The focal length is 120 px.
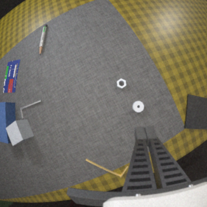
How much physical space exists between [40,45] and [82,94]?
0.162 m

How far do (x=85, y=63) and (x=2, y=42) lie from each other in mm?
319

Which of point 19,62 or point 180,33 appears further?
point 19,62

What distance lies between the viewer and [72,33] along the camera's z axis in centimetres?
23.9

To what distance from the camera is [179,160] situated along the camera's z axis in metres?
0.587

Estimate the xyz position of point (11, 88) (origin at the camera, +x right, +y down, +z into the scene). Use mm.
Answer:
(-239, -38, 245)

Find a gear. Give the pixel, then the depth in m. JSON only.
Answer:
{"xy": [138, 104], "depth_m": 0.214}

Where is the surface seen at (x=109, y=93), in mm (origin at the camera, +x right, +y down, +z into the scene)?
(12, -20, 227)

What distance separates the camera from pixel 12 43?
0.254 meters

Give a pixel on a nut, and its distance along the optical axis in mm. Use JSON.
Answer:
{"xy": [122, 81], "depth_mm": 221}

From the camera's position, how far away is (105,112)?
0.227m

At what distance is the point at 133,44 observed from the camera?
229 mm

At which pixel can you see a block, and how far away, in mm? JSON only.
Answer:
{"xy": [19, 132], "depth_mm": 195}

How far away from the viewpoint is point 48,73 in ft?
0.782

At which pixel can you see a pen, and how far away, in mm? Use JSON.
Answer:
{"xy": [43, 38], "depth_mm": 235}

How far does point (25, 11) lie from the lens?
0.260 m

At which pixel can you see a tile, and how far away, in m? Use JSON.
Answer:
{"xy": [197, 112], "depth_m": 0.208}

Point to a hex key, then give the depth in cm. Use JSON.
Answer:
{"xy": [107, 170], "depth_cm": 21.8}

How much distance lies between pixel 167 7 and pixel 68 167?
0.489 m

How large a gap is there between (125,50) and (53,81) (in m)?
0.165

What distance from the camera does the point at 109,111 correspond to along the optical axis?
0.741ft
